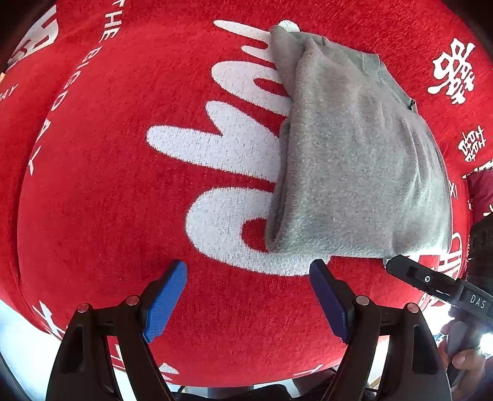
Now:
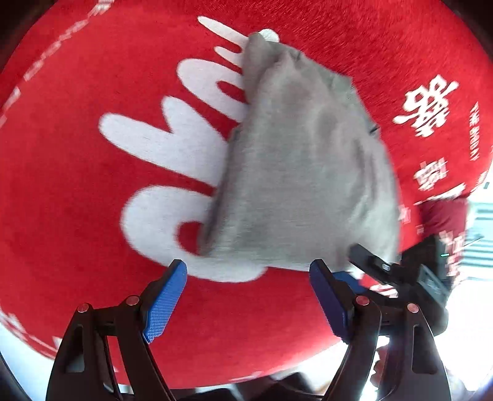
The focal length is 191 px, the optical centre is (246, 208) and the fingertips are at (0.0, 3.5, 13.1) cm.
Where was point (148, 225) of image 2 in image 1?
[212, 227]
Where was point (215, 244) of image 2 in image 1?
[283, 239]
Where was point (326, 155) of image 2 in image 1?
[373, 137]
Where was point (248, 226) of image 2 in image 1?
[312, 217]
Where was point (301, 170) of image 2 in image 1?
[354, 156]
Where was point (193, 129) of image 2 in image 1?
[242, 129]
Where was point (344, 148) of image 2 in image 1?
[388, 128]
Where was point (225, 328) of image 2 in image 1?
[291, 322]
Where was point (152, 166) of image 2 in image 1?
[207, 169]
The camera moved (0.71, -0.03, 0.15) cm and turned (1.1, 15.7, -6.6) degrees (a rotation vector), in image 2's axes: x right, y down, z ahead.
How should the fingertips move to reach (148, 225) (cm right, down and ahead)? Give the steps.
Same point in image 1: (212, 227)
Lens distortion: too large to triangulate
Depth by eye ≈ 11.4 cm
Right of the camera ≈ -6.5 cm
Down from the camera ≈ 1.1 cm
From the fingertips = (right, down, depth) - fingertips = (-6.5, 1.1, 11.4) - (0.0, 3.5, 13.1) = (-6.5, -2.4, -1.7) cm
If I closed now, would that point be between the fingertips? no
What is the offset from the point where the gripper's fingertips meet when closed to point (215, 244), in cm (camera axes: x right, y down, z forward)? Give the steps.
Same point in image 1: (283, 239)
Lens distortion: small
With the camera's turn undone = (283, 239) rotated by (-1.1, -15.7, 6.6) degrees = (226, 243)
Disparity in x = 226 - 215 = 11 px
Pixels from centre = 226 - 246 = -20 px
Depth = (focal length · move right - pixels from centre · move ahead) / disparity = (191 · 0.71 - (-20) · 0.15) / 11 = (135.61 - (-3)) / 11 = 138.61 / 11 = 12.6 cm
Right of the camera = (x - centre x) · depth / focal length = (215 - 246) · 12.6 / 191 = -2.0 cm
Down from the camera = (y - centre y) · depth / focal length = (244 - 208) · 12.6 / 191 = 2.4 cm
From the fingertips = (right, down, depth) - fingertips = (-2.0, 2.4, 12.6) - (0.0, 3.5, 13.1) = (-2.0, -1.1, -0.5) cm
If I closed now, would that point be between the fingertips? maybe
